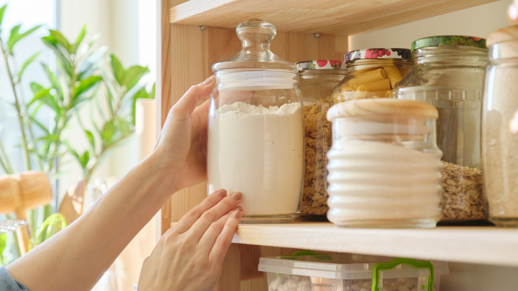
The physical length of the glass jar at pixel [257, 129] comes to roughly 23 cm.
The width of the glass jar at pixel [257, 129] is 11 cm.
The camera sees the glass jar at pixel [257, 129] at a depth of 97 cm.
